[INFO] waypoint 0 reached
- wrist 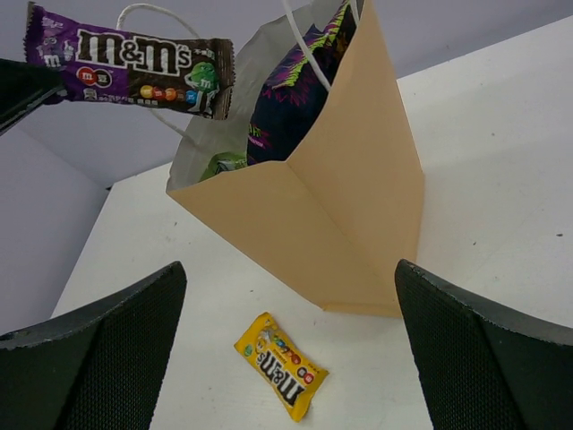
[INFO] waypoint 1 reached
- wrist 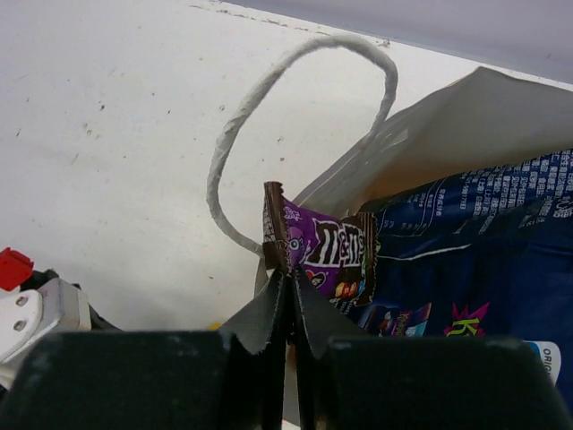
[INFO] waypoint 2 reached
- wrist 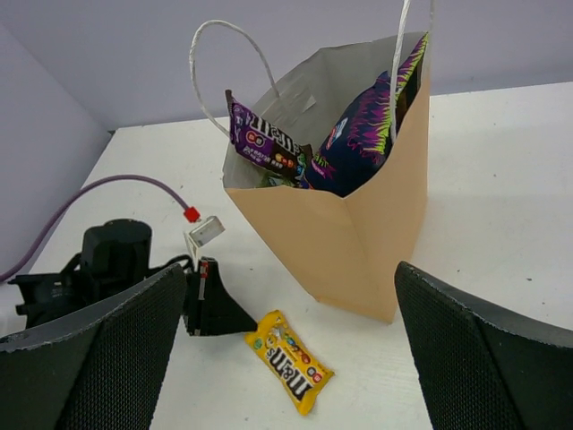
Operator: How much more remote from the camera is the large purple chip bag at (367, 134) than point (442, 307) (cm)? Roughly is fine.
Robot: The depth gap between point (442, 307) and the farther large purple chip bag at (367, 134) is 15 centimeters.
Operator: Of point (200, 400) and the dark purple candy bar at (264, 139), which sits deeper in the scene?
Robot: Of the two, point (200, 400) and the dark purple candy bar at (264, 139), the farther is point (200, 400).
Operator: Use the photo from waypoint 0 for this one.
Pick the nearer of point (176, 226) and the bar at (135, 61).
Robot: Comparing how far point (176, 226) and the bar at (135, 61) are from the camera, the nearer is the bar at (135, 61).
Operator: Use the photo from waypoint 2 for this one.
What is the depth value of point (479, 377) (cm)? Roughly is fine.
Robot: The estimated depth of point (479, 377) from the camera is 8 centimeters.
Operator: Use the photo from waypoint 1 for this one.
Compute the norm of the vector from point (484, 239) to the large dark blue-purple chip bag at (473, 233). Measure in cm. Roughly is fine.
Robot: The actual distance between point (484, 239) and the large dark blue-purple chip bag at (473, 233) is close to 1 centimeter.
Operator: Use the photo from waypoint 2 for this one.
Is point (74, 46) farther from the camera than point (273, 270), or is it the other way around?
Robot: Of point (74, 46) and point (273, 270), the camera is farther from point (74, 46).
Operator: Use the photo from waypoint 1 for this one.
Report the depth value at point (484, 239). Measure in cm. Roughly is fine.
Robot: The camera sees point (484, 239) at a depth of 19 centimeters.
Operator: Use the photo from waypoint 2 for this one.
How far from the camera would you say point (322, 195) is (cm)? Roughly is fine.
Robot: Looking through the camera, point (322, 195) is about 27 centimeters away.
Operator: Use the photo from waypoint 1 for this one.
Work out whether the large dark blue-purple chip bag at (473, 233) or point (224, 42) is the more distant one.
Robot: Comparing how far the large dark blue-purple chip bag at (473, 233) and point (224, 42) are from the camera, the farther is point (224, 42).
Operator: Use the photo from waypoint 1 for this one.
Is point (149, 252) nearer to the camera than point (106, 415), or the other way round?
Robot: Comparing point (106, 415) with point (149, 252), the nearer to the camera is point (106, 415).
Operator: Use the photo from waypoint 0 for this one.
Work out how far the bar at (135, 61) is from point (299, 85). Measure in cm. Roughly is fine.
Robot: The real-world distance between the bar at (135, 61) and point (299, 85) is approximately 11 centimeters.
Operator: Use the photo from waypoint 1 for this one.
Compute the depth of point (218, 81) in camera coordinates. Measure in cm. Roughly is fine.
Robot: From the lens, point (218, 81) is about 47 centimeters away.
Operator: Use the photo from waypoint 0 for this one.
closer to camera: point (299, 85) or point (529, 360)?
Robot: Between point (299, 85) and point (529, 360), the one closer to the camera is point (529, 360).
